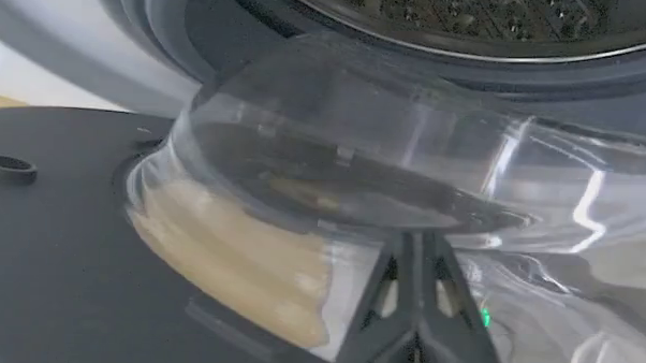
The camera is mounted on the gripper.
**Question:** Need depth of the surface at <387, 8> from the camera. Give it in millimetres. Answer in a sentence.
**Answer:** I'd say 480 millimeters.

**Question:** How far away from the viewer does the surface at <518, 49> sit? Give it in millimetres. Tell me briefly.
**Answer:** 448 millimeters, roughly.

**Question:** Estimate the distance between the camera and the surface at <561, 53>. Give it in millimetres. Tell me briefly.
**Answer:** 413 millimeters from the camera.

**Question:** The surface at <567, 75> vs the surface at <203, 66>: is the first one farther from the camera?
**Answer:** Yes

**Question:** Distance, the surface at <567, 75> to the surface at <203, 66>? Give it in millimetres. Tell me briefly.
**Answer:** Straight line: 269 millimeters.

